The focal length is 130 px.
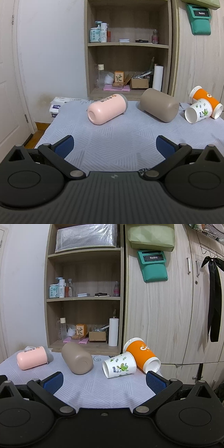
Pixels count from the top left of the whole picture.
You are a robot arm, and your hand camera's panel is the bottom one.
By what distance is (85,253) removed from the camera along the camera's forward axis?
656 millimetres

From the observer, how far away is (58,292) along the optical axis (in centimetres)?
73.1

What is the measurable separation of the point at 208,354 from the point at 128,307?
0.647 m

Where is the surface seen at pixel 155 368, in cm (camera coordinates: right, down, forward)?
(13.8, 10.1, 38.2)

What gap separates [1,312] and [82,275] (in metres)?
1.036

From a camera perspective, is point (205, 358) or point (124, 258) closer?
point (124, 258)

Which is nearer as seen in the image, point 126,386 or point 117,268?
point 126,386

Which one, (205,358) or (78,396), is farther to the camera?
(205,358)

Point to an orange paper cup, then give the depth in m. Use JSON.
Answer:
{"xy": [142, 357], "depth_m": 0.388}

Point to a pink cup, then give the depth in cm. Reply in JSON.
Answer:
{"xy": [32, 357], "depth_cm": 35.0}

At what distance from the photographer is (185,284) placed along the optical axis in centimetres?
58.8

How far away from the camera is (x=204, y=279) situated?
566 millimetres

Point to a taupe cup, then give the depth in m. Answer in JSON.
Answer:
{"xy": [77, 358], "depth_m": 0.338}

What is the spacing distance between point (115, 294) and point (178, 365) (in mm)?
658

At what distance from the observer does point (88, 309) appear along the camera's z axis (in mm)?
992

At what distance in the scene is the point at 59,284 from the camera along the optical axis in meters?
0.731

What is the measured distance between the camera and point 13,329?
1.126 m

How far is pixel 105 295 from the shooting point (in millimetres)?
854

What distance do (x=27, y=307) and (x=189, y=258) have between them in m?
1.407

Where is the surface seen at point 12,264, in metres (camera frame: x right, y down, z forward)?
(-1.051, -0.814, 0.911)
